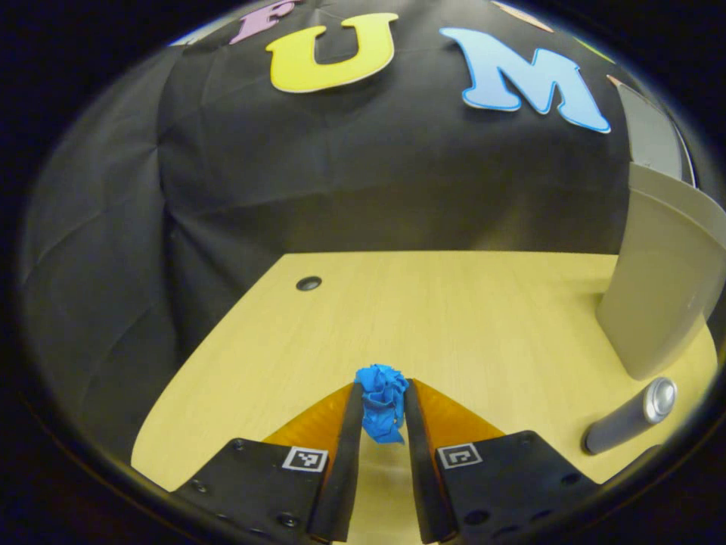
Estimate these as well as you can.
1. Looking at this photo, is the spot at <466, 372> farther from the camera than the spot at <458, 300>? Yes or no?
No.
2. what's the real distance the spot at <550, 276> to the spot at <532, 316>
15.2 centimeters.
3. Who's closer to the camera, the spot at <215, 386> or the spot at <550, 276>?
The spot at <215, 386>.
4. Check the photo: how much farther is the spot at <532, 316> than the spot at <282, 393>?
4.8 centimeters.
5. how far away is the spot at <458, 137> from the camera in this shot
36.3 centimeters.
